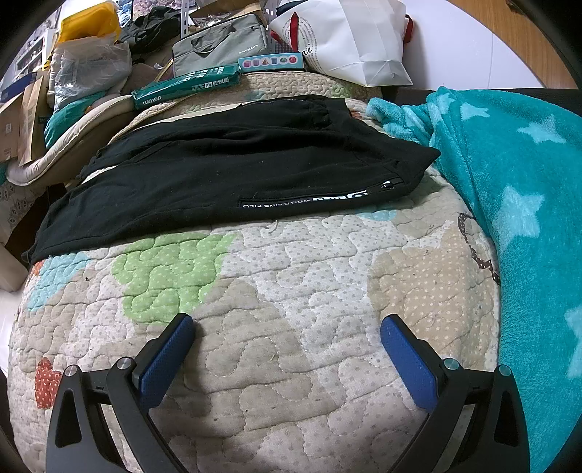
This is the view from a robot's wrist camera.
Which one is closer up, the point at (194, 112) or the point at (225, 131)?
the point at (225, 131)

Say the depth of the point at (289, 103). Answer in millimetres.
about 319mm

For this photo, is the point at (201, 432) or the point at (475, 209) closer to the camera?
the point at (201, 432)

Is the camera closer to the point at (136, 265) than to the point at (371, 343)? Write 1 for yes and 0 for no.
0

